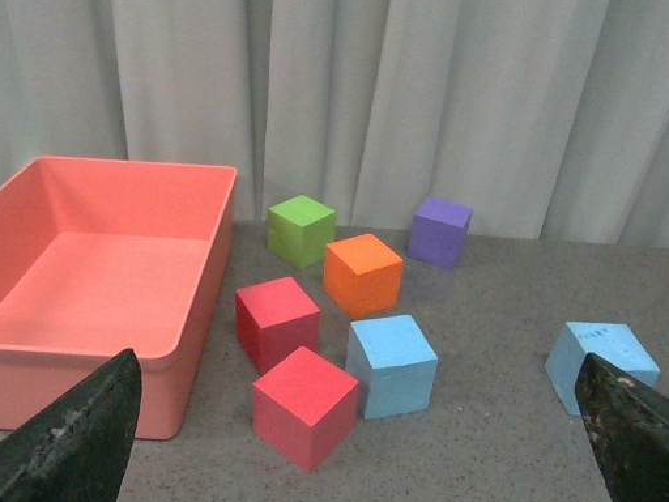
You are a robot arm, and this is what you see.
Order point (x=101, y=93) and point (x=340, y=501) by distance to the camera: which is closest?
point (x=340, y=501)
What is the true 3D distance from point (x=340, y=501) to point (x=426, y=391)? Give it in cm. Number only.
12
I'm checking: point (x=578, y=263) further than 33 centimetres from the camera?
Yes.
